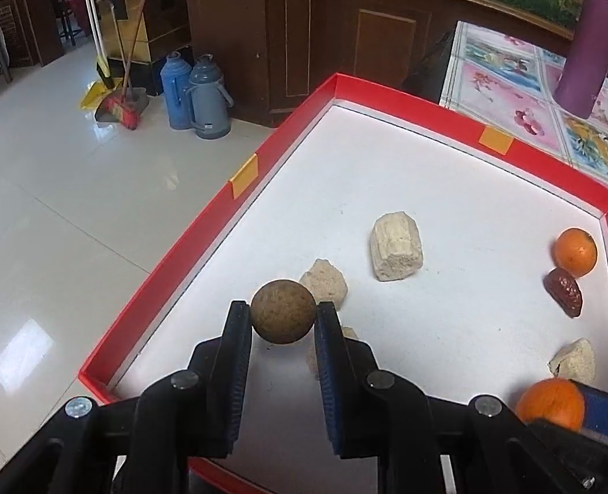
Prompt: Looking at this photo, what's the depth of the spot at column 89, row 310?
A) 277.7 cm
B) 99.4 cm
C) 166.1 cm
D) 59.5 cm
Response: B

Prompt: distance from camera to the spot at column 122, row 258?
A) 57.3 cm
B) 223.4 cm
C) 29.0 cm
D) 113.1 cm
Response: D

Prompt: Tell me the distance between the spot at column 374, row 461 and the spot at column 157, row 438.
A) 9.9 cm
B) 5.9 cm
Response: A

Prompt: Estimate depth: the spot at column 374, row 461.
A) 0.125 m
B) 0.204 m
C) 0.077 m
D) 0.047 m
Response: A

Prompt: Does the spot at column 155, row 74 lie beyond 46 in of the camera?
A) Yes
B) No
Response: A

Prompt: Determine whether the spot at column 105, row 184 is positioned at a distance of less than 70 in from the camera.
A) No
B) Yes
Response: B

